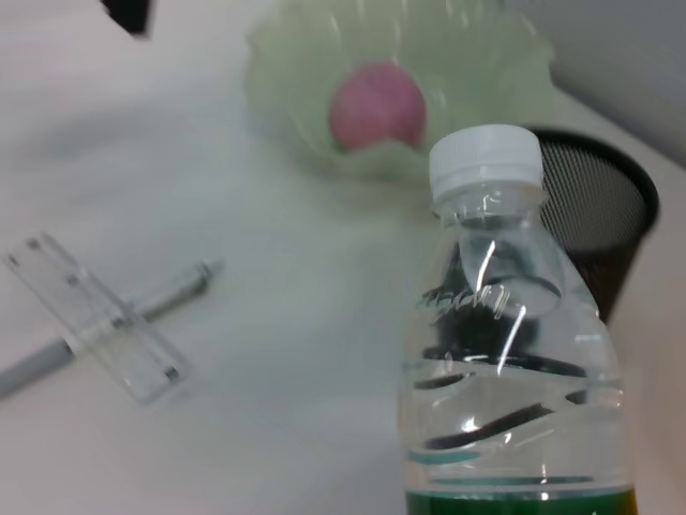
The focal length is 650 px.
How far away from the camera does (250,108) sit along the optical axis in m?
0.50

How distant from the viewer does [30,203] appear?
42.1cm

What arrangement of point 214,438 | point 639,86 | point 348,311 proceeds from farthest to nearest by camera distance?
point 639,86
point 348,311
point 214,438

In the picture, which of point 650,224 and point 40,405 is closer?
point 650,224

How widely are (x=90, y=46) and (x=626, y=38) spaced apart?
430 millimetres

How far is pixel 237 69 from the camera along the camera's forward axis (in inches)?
21.17

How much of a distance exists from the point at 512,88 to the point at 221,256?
9.50 inches

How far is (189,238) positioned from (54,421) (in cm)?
13.2

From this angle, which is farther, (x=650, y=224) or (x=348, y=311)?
(x=348, y=311)

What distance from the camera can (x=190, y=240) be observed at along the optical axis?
1.306ft

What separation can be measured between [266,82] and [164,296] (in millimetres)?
180

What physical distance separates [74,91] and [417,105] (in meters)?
0.28

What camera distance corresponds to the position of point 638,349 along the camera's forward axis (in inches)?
13.55

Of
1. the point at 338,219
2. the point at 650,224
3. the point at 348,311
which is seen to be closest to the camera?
the point at 650,224

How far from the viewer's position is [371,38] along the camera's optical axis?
1.702 feet

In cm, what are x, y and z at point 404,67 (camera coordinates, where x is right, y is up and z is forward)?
(4.4, 15.5, 52.5)

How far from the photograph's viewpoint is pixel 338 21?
1.665 feet

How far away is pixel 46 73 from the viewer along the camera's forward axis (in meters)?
0.53

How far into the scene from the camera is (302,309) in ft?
1.19

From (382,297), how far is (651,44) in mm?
265

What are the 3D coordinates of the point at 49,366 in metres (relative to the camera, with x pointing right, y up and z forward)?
(-0.151, -0.054, 0.329)

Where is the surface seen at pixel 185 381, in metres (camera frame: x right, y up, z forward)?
(-0.083, -0.062, 0.328)

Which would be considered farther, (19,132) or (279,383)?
(19,132)
